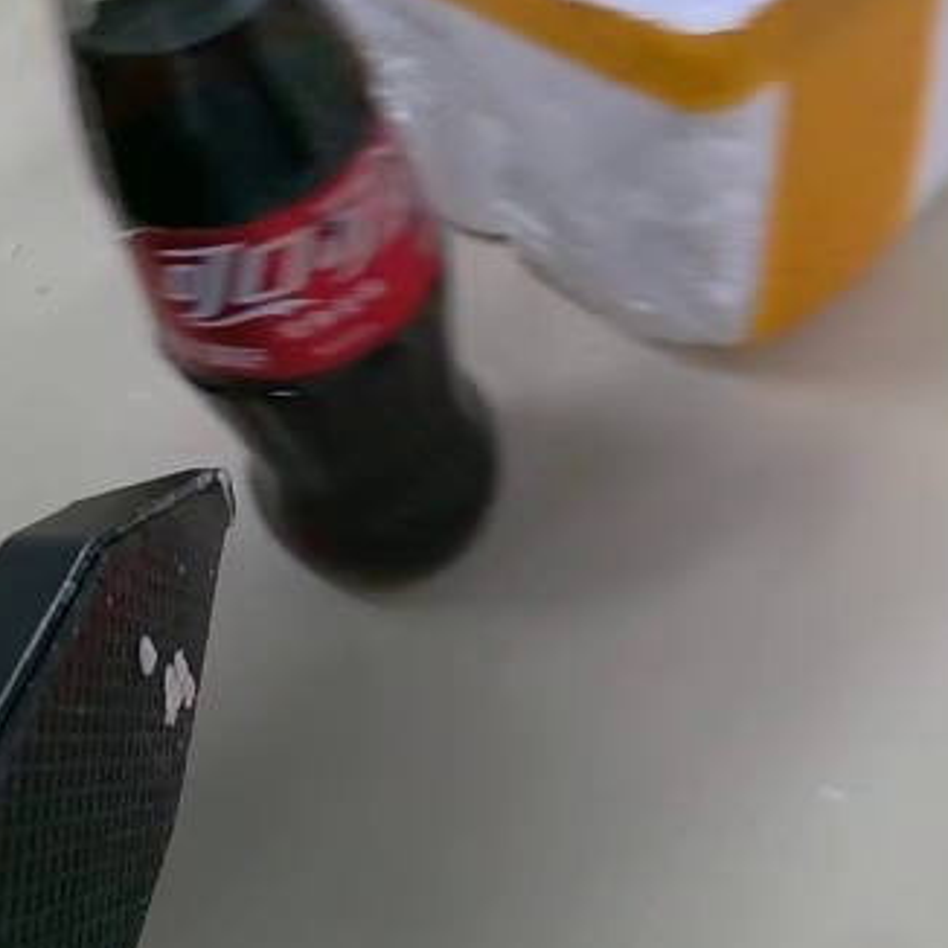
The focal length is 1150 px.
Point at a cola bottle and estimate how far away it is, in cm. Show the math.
Location: (286, 248)
Edge pixels: (109, 199), (370, 100)
Span in the image = sqrt((370 - 109)^2 + (199 - 100)^2) = 279 px
Real span: about 4.4 cm
Distance = focal length * real span / span in the image = 1150 * 4.4 / 279 = 18.1 cm
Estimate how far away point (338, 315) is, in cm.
19.4
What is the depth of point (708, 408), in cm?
26.4
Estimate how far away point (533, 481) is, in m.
0.262
